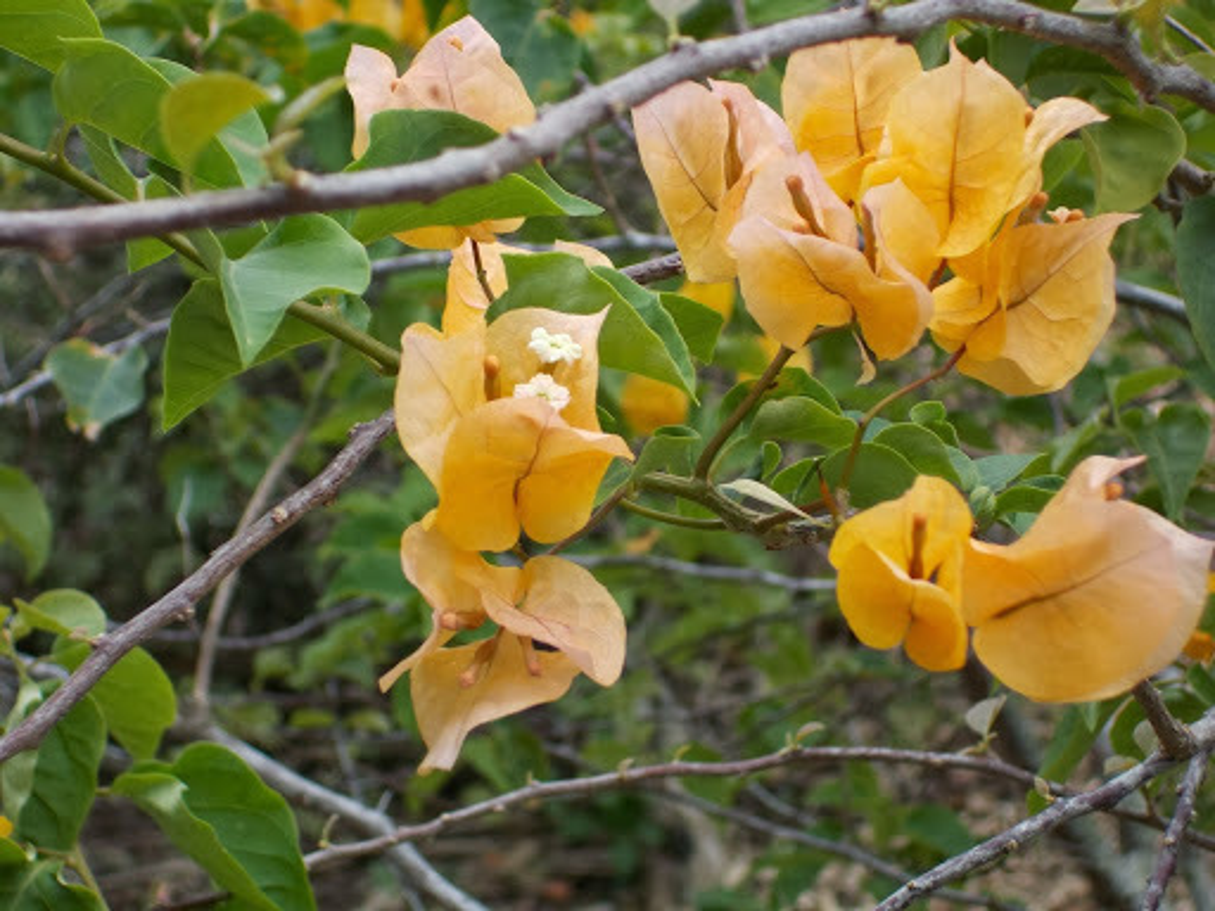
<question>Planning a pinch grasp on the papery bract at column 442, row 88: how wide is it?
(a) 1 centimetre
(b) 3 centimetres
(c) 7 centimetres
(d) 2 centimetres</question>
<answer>(b) 3 centimetres</answer>
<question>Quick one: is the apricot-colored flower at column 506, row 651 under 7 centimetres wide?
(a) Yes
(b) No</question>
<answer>(a) Yes</answer>
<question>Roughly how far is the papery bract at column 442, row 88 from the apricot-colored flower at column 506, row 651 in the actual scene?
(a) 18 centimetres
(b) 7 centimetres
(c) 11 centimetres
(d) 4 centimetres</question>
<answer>(c) 11 centimetres</answer>
